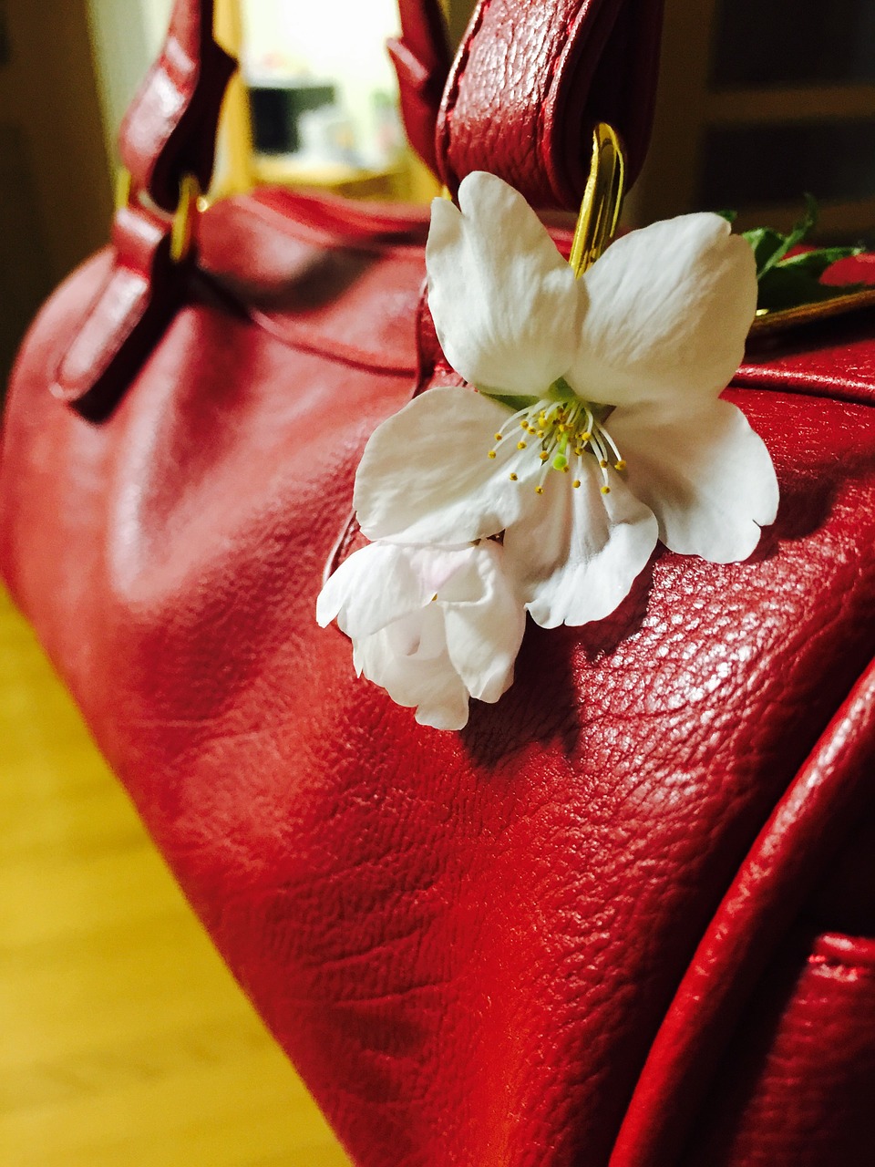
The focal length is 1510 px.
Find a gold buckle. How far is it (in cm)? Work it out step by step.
Position in the image: (179, 216)
Edge pixels: (118, 173), (194, 228)
Size in pixels = sqrt((194 - 118)^2 + (228 - 173)^2) = 94 px
Actual size ≈ 1.7 cm
Distance from the camera = focal length * actual size / size in pixels = 1510 * 1.7 / 94 = 27.3 cm
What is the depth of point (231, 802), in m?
0.226
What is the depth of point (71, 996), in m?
0.248
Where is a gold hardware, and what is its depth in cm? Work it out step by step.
Position in the image: (599, 200)
Edge pixels: (581, 274), (611, 126)
Size in pixels = sqrt((611 - 581)^2 + (274 - 126)^2) = 151 px
Actual size ≈ 1.7 cm
Distance from the camera = focal length * actual size / size in pixels = 1510 * 1.7 / 151 = 17.0 cm
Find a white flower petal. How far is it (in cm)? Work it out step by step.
Position in the image: (500, 291)
Edge pixels: (466, 179), (536, 396)
Size in pixels = sqrt((536 - 466)^2 + (396 - 179)^2) = 228 px
Actual size ≈ 2.4 cm
Distance from the camera = focal length * actual size / size in pixels = 1510 * 2.4 / 228 = 15.9 cm
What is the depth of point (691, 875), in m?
0.158
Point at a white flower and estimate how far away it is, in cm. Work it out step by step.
Position in the image: (575, 404)
Edge pixels: (530, 611), (621, 240)
Size in pixels = sqrt((621 - 530)^2 + (611 - 240)^2) = 382 px
Actual size ≈ 4.1 cm
Distance from the camera = focal length * actual size / size in pixels = 1510 * 4.1 / 382 = 16.2 cm
